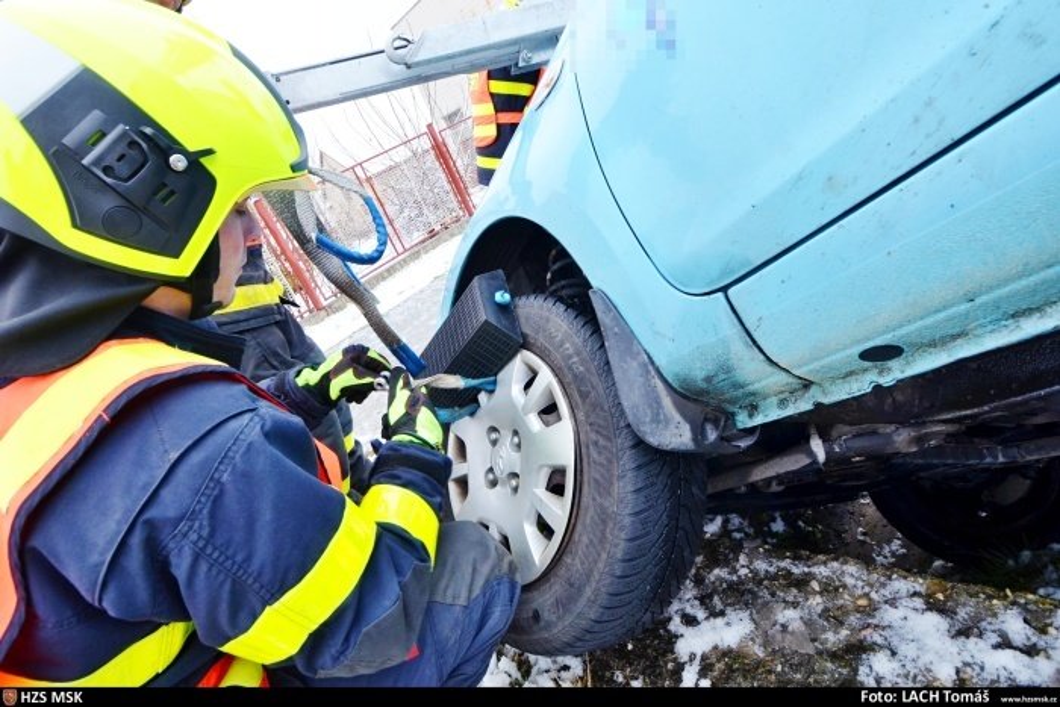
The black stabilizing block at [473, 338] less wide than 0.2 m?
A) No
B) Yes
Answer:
B
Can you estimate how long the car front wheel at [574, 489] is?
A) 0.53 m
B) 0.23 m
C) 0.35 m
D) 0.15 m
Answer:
A
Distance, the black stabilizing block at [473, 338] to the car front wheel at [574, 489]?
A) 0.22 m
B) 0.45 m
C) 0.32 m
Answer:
C
